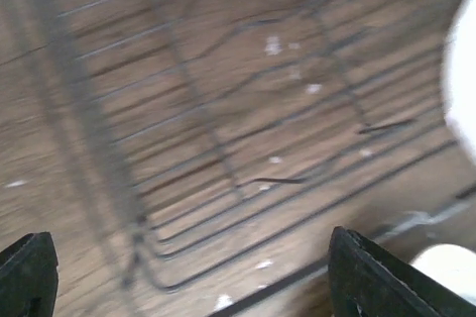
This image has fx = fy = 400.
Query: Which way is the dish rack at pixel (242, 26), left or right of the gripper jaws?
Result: Right
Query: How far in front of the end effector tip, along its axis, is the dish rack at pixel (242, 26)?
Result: 22.8 cm
